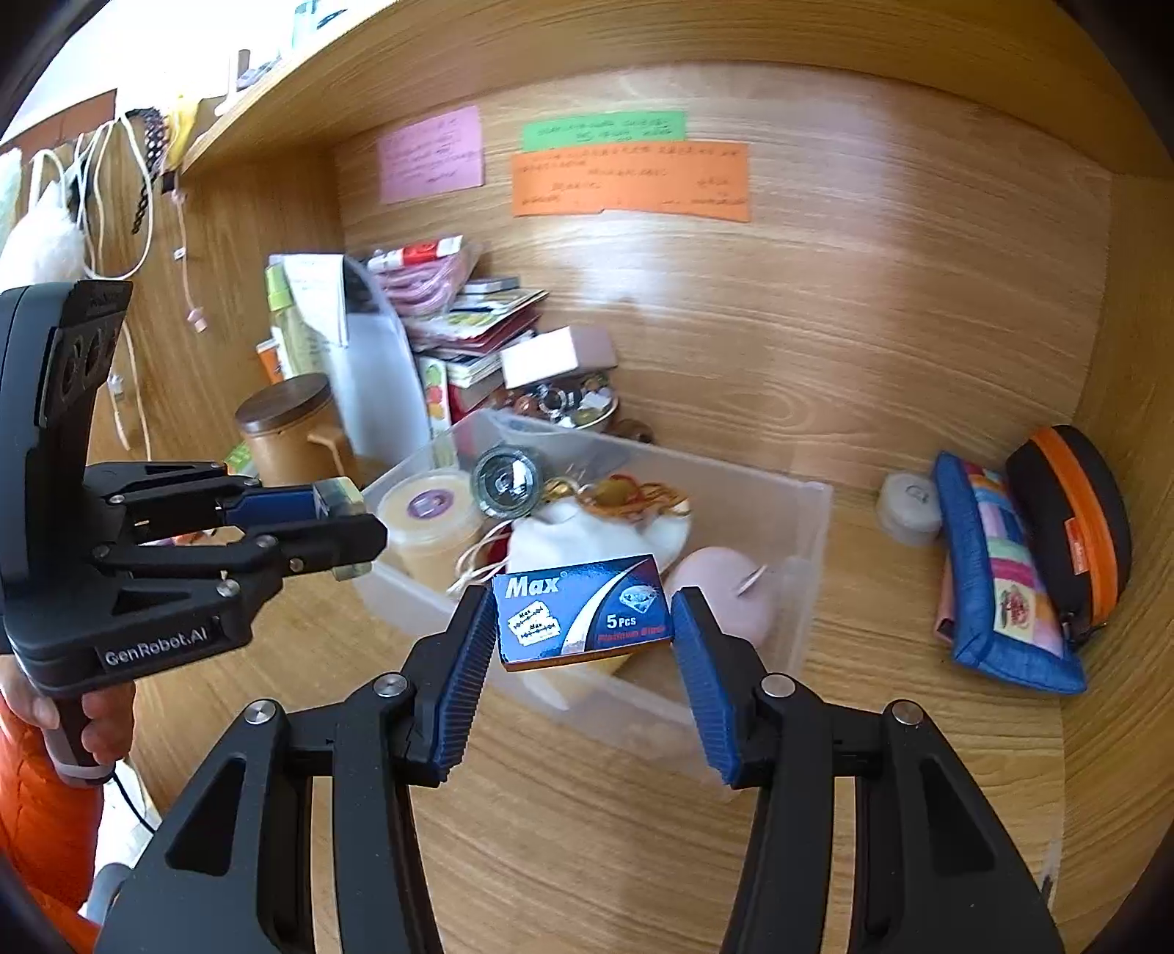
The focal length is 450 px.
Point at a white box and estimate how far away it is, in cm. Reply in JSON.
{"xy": [572, 349], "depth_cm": 33.9}
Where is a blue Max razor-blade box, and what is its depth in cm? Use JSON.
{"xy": [609, 607], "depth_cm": 12.1}
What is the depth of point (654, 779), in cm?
18.7
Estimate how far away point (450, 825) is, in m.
0.167
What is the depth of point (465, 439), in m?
0.334
